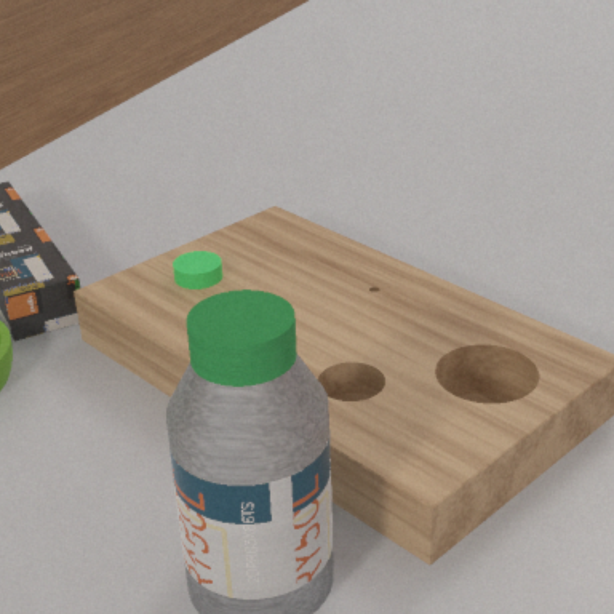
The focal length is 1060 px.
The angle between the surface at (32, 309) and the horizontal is 90 deg.
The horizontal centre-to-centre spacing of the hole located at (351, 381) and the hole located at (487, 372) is 52 mm.
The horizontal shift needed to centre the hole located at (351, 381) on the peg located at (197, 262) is 105 mm.
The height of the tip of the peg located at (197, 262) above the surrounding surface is 8 mm.
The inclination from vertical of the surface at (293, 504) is 0 deg.
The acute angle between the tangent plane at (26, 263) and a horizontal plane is 0 deg.
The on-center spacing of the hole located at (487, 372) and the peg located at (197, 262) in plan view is 141 mm.
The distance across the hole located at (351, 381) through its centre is 26 mm.
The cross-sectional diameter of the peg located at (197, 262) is 21 mm.
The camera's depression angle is 31 deg.
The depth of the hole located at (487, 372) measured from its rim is 24 mm.
